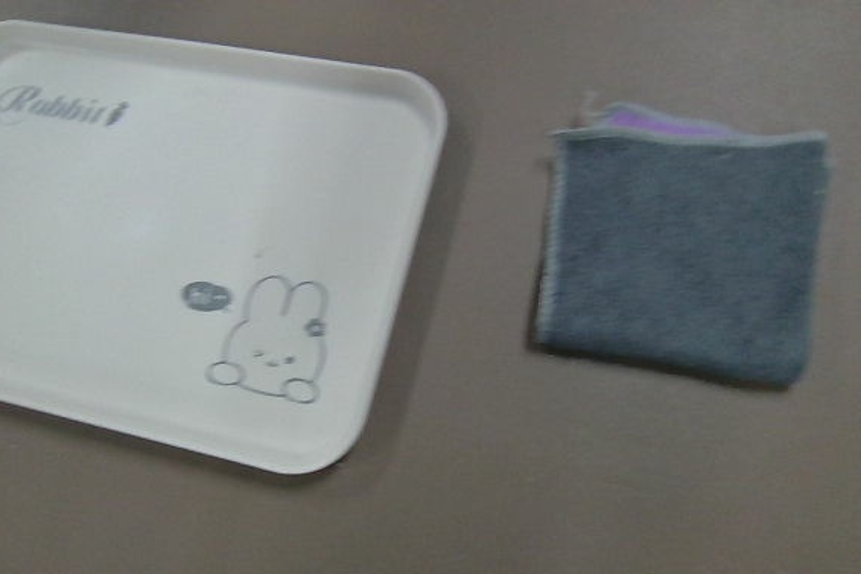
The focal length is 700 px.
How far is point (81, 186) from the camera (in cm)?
40.4
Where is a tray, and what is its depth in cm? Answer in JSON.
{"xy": [116, 198], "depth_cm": 39.9}
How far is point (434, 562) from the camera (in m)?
0.33
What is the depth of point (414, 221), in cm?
36.3
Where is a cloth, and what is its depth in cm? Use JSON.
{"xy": [679, 259], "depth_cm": 33.6}
